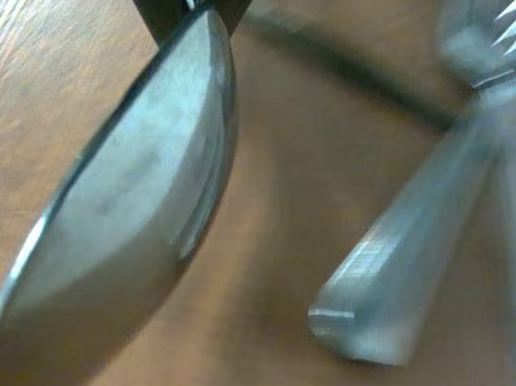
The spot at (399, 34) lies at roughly 18.6cm from the camera.
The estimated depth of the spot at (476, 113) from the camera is 17.7cm.
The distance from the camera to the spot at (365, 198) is 14.0cm.
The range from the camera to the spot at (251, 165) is 13.0cm.
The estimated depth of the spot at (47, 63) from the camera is 12.2cm.
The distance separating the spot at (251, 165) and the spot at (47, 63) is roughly 6.8cm.
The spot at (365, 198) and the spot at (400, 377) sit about 5.1cm from each other.
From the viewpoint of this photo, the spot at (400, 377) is 11.7cm away.
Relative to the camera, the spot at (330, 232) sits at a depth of 12.9cm.
